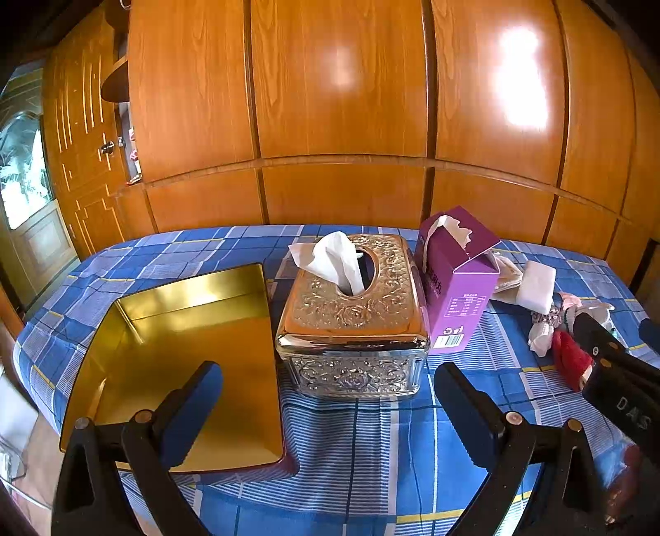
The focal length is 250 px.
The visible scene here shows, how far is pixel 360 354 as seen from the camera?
0.573 ft

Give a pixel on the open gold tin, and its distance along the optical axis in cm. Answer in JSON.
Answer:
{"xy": [186, 359], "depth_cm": 27.8}

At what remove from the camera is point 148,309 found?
0.335m

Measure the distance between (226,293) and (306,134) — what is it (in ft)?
1.182

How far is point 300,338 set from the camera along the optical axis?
0.181 m

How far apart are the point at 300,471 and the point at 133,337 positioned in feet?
1.057

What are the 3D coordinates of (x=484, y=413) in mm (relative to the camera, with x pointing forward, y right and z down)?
(64, 51, 41)

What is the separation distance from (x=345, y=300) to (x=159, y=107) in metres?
0.677

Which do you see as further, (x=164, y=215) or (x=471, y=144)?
(x=164, y=215)

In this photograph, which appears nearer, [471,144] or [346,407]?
[346,407]

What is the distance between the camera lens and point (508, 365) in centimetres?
24.1

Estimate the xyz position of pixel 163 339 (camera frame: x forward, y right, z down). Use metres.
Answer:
(0.304, -0.237, 0.075)

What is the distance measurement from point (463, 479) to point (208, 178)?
2.344 ft

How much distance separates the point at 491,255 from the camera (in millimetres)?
207

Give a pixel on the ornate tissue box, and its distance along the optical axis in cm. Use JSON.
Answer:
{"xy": [355, 313], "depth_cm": 18.7}

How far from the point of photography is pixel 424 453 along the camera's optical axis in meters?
0.177

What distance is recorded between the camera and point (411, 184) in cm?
50.1

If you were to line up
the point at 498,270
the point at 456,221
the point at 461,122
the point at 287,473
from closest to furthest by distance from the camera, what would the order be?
the point at 287,473
the point at 498,270
the point at 456,221
the point at 461,122

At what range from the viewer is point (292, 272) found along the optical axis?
41.0cm
